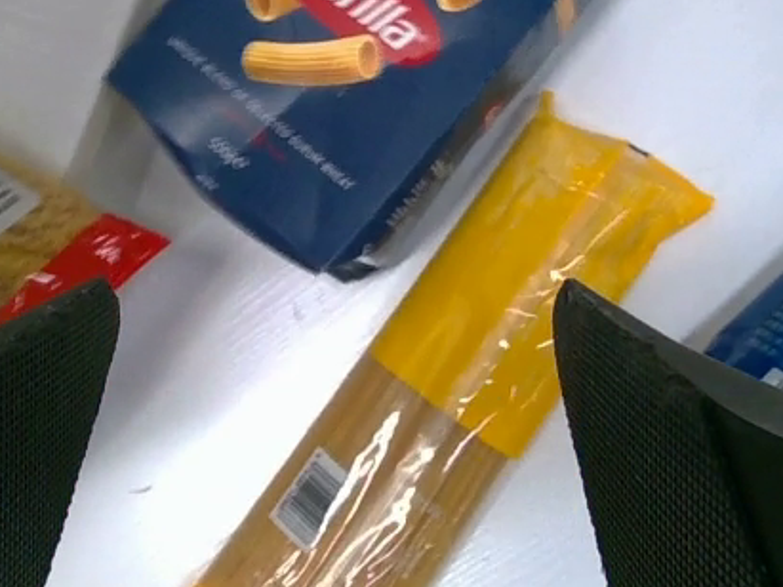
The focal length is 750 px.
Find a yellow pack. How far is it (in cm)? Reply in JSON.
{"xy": [456, 389], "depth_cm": 31.8}
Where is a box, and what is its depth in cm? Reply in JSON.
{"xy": [361, 27], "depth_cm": 31.8}
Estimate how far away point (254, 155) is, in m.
0.322
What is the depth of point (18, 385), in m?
0.106
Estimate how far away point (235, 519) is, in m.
0.355
